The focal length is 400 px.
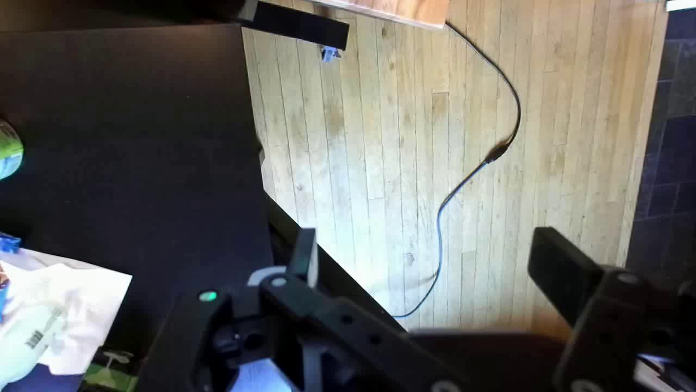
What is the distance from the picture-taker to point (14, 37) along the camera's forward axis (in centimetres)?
44.5

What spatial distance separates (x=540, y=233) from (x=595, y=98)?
5.619ft

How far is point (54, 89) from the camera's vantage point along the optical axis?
469 mm

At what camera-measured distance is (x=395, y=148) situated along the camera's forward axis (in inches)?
55.94

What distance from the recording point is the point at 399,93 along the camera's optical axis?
4.493 feet

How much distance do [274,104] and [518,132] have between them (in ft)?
3.022

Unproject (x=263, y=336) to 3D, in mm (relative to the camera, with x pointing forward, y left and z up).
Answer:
(114, 25, -39)

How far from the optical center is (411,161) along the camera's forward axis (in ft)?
4.762

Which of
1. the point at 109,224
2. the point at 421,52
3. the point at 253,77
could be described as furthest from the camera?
the point at 421,52

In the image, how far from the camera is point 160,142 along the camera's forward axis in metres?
0.513

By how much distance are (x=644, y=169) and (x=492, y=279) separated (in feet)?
2.668

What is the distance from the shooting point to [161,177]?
1.725 feet

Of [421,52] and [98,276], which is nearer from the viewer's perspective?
[98,276]

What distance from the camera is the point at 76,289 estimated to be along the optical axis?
1.753 ft

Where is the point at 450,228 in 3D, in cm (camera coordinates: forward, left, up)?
(157.1, -39.1, -11.6)

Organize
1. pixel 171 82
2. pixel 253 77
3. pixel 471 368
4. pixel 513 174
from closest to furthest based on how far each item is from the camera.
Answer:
pixel 471 368, pixel 171 82, pixel 253 77, pixel 513 174

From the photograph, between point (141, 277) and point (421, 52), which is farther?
point (421, 52)

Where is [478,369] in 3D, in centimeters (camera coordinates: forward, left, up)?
(8.5, -2.7, -3.6)

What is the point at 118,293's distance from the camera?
21.84 inches

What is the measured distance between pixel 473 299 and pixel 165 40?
1549 millimetres

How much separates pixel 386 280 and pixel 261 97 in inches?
32.30

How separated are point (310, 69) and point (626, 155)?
4.493 ft
